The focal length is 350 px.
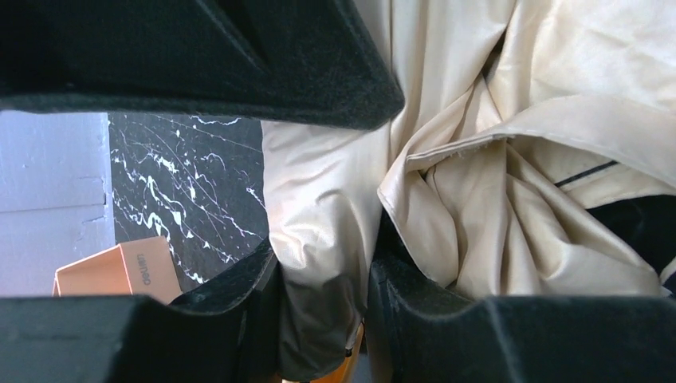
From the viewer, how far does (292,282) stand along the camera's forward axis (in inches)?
4.01

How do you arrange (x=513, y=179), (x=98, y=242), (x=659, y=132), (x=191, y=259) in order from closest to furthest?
(x=659, y=132)
(x=513, y=179)
(x=191, y=259)
(x=98, y=242)

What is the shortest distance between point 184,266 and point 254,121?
0.605ft

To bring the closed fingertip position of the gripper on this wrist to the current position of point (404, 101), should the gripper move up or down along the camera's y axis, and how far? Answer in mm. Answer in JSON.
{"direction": "up", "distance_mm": 44}

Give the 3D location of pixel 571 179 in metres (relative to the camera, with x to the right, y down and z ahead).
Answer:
(0.069, -0.004, 0.098)

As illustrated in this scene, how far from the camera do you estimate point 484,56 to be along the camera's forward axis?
10.1cm

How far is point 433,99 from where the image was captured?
0.333 feet

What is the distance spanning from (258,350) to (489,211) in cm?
7.5

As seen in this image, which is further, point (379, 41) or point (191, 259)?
point (191, 259)

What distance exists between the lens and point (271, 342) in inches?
3.96

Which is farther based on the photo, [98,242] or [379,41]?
[98,242]

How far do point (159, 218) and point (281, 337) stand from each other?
0.31m

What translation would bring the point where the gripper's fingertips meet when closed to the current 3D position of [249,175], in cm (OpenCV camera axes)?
(-5.1, -3.0, 7.6)

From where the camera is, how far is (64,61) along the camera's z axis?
61 millimetres

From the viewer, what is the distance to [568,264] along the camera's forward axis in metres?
0.09

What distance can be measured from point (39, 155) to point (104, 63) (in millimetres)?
537

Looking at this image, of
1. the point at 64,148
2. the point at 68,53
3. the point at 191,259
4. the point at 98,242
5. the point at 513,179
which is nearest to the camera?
the point at 68,53

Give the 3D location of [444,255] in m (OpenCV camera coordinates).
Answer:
(0.032, 0.018, 0.099)

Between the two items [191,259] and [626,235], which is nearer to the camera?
[626,235]

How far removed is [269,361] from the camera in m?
0.10

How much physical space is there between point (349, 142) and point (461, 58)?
4.1 centimetres

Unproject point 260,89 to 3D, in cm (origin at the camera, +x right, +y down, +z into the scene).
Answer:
(-1.6, -2.3, 7.6)

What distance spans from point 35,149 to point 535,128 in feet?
1.93

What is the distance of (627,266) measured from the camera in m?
0.09

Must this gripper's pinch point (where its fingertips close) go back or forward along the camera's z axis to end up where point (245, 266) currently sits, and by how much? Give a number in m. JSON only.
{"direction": "back", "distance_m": 0.048}

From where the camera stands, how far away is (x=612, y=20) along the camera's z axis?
0.08 m

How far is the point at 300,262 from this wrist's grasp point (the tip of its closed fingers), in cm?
5.1
